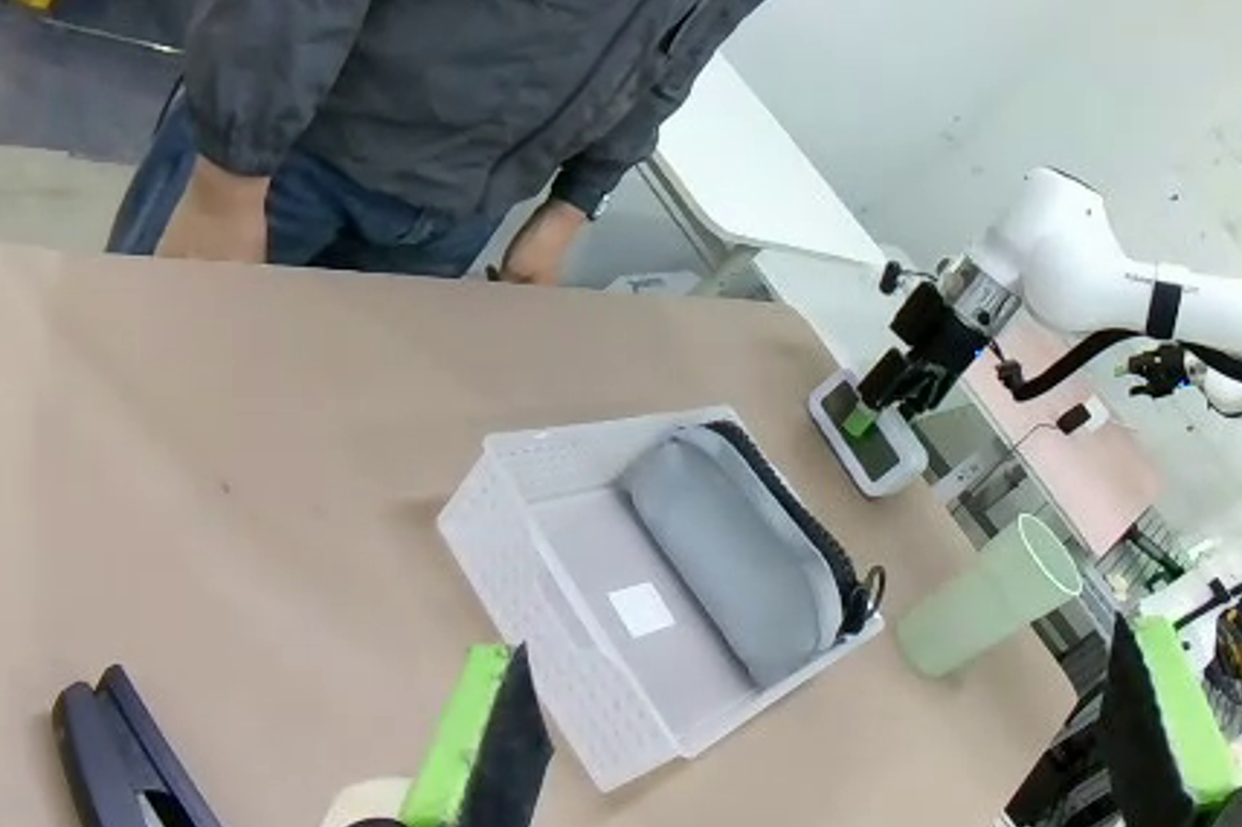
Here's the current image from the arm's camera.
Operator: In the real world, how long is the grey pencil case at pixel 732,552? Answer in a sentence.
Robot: Lengthwise, the grey pencil case at pixel 732,552 comes in at around 18.9 cm.
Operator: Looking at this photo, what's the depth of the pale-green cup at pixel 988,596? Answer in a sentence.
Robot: From the viewpoint of this photo, the pale-green cup at pixel 988,596 is 89.9 cm away.
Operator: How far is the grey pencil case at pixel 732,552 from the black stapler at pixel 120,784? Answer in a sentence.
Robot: The direct distance between the grey pencil case at pixel 732,552 and the black stapler at pixel 120,784 works out to 43.1 cm.
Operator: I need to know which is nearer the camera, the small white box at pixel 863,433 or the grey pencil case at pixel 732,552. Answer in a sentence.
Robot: Of the two, the small white box at pixel 863,433 and the grey pencil case at pixel 732,552, the one nearest the camera is the grey pencil case.
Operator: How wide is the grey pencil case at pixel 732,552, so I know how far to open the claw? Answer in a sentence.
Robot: The width across the grey pencil case at pixel 732,552 works out to 9.9 cm.
